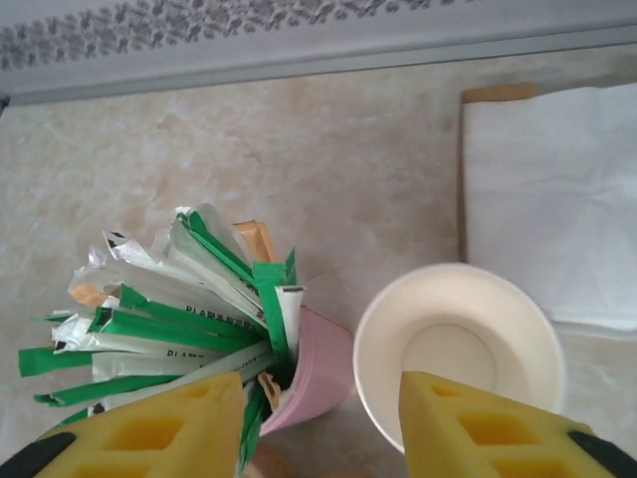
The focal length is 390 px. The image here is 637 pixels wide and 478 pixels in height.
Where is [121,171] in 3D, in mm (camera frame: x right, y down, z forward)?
(-272, -99, 538)

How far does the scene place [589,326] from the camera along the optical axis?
292mm

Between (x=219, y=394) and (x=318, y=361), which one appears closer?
(x=219, y=394)

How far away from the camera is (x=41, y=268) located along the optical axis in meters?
0.526

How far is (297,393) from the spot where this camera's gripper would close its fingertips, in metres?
0.147

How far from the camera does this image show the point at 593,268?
296mm

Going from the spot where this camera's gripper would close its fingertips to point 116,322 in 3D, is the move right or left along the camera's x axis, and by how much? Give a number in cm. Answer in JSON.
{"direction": "left", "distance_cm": 9.6}

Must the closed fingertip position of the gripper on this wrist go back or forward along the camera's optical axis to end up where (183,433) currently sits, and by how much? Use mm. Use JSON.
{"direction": "back", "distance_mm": 29}

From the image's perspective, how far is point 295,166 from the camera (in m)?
0.455

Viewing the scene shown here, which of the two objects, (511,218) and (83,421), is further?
(511,218)

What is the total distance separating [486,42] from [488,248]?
0.264 metres

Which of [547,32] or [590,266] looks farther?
[547,32]

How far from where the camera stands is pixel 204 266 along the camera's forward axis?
0.673 feet

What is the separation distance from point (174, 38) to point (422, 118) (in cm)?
35.0

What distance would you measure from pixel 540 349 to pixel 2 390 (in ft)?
1.958

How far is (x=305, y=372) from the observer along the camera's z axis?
9.12 inches

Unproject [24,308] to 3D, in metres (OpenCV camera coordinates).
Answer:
(-0.390, 0.086, 0.514)

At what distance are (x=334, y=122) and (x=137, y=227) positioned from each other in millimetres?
280

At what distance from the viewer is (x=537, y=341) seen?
0.535 feet

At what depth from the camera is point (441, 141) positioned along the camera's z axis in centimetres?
41.1

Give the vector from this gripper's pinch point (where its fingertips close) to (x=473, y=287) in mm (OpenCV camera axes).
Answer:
(75, -14, 97)

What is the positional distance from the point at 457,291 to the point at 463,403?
5.22 inches

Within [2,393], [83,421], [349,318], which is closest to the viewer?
[83,421]

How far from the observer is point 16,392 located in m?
0.474

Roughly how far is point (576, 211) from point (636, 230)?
4.2 cm

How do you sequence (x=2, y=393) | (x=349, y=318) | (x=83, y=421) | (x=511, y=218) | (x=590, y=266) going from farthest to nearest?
(x=2, y=393) → (x=349, y=318) → (x=511, y=218) → (x=590, y=266) → (x=83, y=421)

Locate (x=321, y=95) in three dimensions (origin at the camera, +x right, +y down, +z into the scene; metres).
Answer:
(0.004, -0.181, 0.476)
